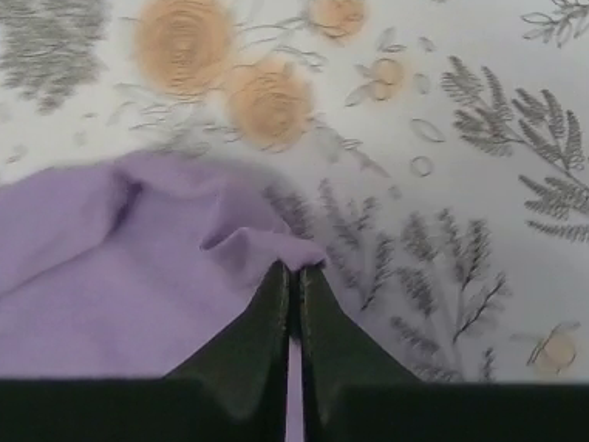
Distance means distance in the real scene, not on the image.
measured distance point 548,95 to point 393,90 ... 1.8 inches
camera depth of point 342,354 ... 3.5 inches
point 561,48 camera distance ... 6.9 inches
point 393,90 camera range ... 7.5 inches
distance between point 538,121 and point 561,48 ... 0.9 inches
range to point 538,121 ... 7.0 inches
